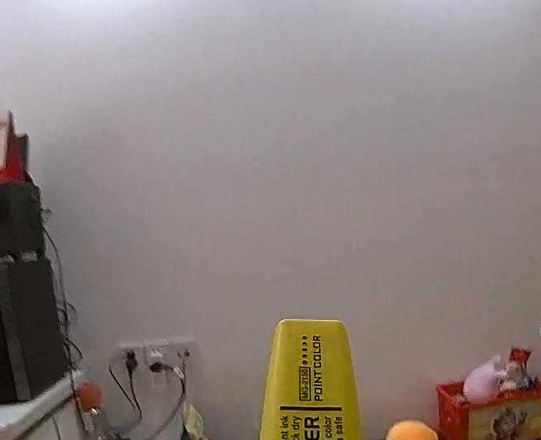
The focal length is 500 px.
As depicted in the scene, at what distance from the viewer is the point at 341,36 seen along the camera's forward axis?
152.6 centimetres

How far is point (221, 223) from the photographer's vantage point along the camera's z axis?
148.7cm

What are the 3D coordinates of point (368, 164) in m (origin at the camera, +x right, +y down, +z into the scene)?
(0.292, -0.171, 1.497)

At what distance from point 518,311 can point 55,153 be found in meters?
1.566

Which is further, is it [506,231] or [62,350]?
[506,231]

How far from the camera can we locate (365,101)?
151.1 centimetres

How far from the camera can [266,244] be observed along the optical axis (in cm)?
148.1

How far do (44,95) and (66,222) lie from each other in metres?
0.444

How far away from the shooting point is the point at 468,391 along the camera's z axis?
1.314m

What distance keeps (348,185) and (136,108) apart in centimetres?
69.4

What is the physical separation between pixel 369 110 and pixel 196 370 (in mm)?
948

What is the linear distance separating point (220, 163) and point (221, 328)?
0.491m

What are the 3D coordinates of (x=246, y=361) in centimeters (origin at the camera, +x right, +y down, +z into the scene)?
(-7.4, 41.7, 145.8)

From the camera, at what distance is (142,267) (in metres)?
1.482

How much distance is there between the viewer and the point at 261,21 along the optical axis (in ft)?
5.021

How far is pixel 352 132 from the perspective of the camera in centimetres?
150.4

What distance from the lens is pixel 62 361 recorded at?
1.350 m

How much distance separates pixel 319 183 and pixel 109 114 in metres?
0.689

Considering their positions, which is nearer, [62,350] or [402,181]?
[62,350]

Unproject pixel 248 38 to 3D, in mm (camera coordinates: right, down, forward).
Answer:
(-76, -578, 1527)
